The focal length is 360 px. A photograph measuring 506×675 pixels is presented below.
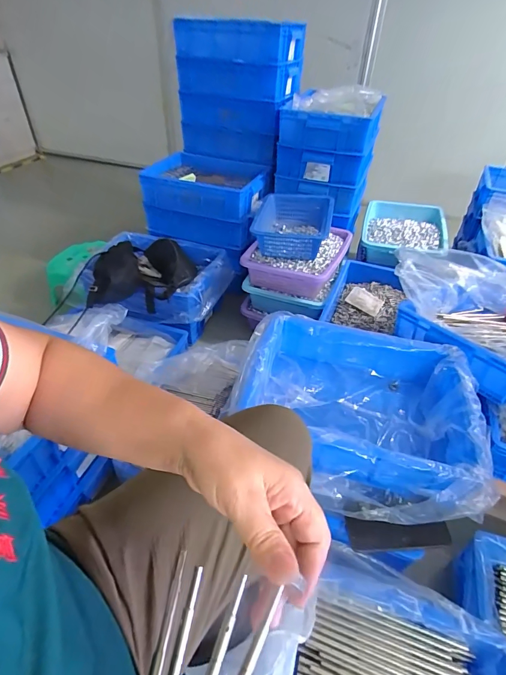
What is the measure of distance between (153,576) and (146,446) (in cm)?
16.9

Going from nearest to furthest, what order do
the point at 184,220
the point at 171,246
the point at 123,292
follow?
1. the point at 123,292
2. the point at 171,246
3. the point at 184,220

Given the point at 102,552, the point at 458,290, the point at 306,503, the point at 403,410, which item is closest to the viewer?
the point at 306,503

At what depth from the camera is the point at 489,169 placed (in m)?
1.394

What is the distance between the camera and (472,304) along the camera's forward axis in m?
1.016

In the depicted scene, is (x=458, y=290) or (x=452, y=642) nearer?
(x=452, y=642)

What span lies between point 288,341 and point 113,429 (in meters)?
0.605

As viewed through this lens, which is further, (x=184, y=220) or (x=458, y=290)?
(x=184, y=220)

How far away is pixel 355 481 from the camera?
2.173 ft

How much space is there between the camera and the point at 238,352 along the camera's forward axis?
40.06 inches

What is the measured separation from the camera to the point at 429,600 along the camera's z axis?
54.2 cm

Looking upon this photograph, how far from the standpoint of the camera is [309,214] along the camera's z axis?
4.275 ft

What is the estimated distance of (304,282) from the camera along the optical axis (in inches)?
43.90

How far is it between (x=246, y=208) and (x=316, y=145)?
1.007ft

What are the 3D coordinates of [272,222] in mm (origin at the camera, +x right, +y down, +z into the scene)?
(70, -416, 1317)

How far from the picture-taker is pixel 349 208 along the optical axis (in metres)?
1.311

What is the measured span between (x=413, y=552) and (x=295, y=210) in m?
1.091

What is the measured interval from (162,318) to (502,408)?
94.3cm

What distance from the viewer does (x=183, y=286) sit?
114.6cm

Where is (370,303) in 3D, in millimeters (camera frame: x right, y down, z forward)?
(385, -113, 1199)

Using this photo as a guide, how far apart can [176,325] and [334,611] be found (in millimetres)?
859

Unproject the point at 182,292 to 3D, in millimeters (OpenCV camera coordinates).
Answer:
(-220, -140, 1141)
